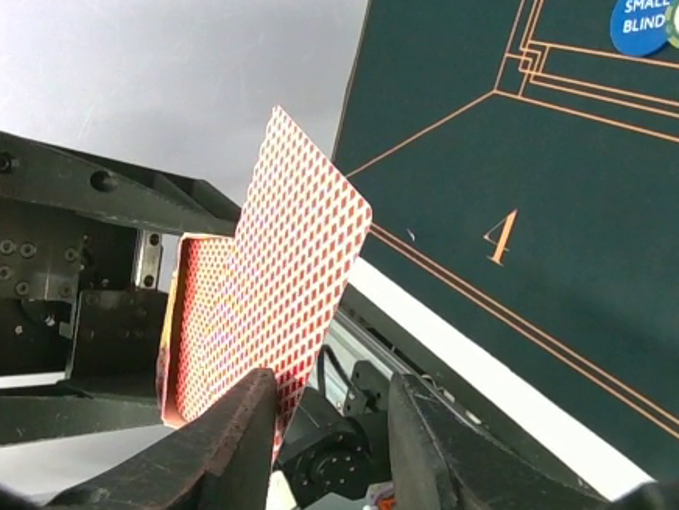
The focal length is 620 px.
The blue button @ (647, 14) sits 352 millimeters from the gripper's fingertips.
